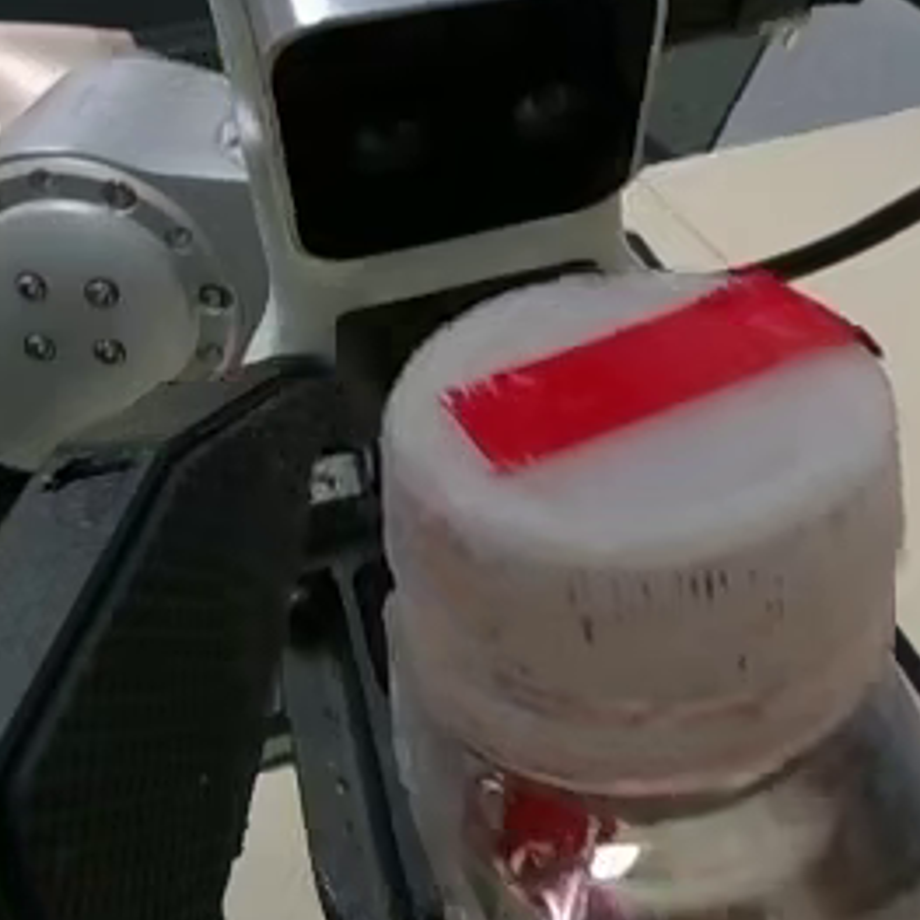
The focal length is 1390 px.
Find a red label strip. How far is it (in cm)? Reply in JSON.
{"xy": [550, 407], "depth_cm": 9.7}
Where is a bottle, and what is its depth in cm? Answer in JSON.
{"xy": [589, 725], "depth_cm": 9.3}
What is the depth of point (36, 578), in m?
0.069
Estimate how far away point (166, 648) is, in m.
0.073
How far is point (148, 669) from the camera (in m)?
0.071
